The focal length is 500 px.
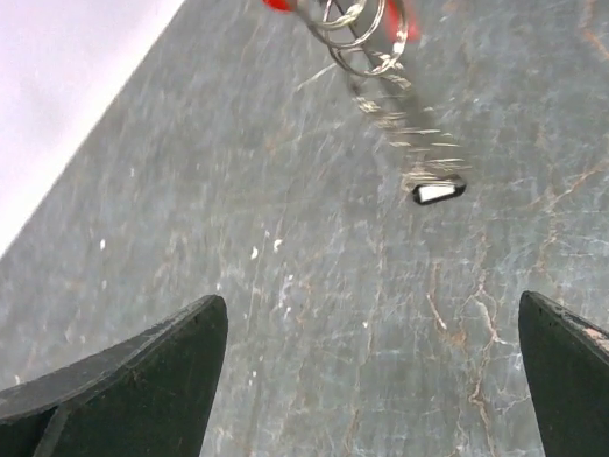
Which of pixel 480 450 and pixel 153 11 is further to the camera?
pixel 153 11

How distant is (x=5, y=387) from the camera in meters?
0.55

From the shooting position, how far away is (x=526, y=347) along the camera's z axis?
5.25 inches

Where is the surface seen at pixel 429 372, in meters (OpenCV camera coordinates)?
(0.093, 0.108, 0.364)

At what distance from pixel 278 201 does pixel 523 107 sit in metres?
0.25

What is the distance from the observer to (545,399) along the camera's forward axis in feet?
0.38

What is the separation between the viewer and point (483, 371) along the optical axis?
347 millimetres

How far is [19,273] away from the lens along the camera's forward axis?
0.63m

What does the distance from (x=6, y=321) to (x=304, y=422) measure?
38.8cm

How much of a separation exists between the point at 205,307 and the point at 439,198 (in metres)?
0.33

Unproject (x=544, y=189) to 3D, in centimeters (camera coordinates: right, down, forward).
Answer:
(19.9, -3.3, 39.6)

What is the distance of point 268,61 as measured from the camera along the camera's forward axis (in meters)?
0.64

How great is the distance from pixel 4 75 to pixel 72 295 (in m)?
0.29

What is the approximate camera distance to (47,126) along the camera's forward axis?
710 mm

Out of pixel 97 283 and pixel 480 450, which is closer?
pixel 480 450

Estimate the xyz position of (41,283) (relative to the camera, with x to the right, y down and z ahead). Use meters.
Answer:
(-0.290, 0.062, 0.606)

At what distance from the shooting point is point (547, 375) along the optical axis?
116 mm

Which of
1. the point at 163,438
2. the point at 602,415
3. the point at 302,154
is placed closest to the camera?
the point at 602,415

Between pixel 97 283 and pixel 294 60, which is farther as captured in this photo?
pixel 294 60

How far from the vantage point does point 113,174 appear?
65.4cm

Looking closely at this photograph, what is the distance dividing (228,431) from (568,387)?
356 mm

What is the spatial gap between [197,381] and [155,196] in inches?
19.59

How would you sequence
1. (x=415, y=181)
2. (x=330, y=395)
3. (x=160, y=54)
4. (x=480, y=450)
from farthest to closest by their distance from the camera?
(x=160, y=54), (x=415, y=181), (x=330, y=395), (x=480, y=450)
